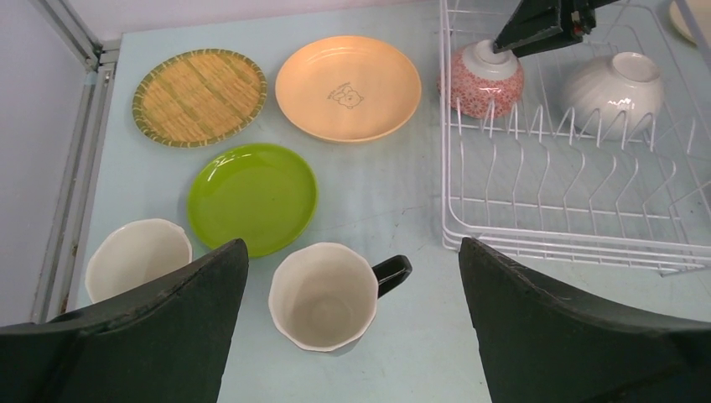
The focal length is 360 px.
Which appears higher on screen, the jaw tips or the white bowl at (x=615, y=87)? the white bowl at (x=615, y=87)
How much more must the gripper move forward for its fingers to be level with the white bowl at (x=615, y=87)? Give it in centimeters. 29.5cm
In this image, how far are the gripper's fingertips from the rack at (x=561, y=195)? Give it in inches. 15.5in
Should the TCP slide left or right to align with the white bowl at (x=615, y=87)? right
